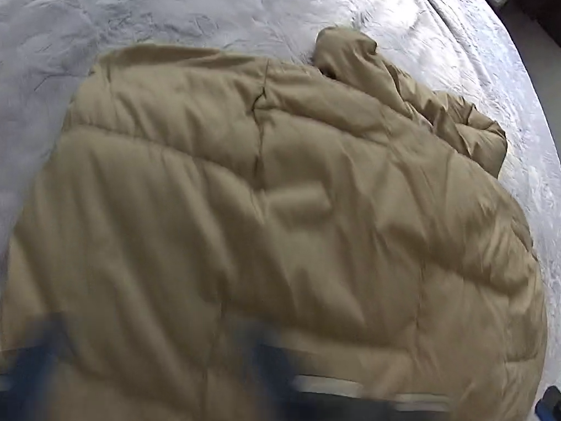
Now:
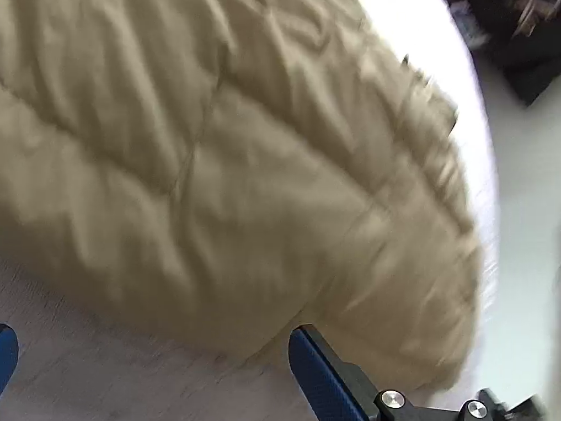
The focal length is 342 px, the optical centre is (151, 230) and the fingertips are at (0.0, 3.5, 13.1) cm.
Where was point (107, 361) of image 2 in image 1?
out of view
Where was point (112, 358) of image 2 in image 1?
out of view
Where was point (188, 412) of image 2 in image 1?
out of view
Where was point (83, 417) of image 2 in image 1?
out of view
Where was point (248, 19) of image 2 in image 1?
[244, 229]
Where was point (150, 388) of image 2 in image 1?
out of view
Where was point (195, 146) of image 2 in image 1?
[207, 371]
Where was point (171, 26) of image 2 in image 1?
[168, 269]
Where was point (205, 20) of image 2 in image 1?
[200, 250]
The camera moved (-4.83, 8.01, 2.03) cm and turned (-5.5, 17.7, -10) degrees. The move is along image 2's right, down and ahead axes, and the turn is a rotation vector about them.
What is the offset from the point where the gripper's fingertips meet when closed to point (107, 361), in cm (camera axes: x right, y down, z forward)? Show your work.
Same point in image 1: out of view, so can't triangulate
Estimated depth ≈ 15.9 cm
Right of the camera ≈ -2.2 cm
Down from the camera ≈ 6.4 cm
Offset = (right, down, depth) - fingertips = (-2.2, 6.4, 15.9) - (0.0, 3.5, 13.1) = (-2.2, 2.9, 2.8) cm
Between the fingers? no
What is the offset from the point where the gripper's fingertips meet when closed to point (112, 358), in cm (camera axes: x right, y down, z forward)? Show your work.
Same point in image 1: out of view, so can't triangulate
Estimated depth ≈ 16.1 cm
Right of the camera ≈ -2.0 cm
Down from the camera ≈ 6.4 cm
Offset = (right, down, depth) - fingertips = (-2.0, 6.4, 16.1) - (0.0, 3.5, 13.1) = (-2.0, 2.9, 3.0) cm
Between the fingers? no
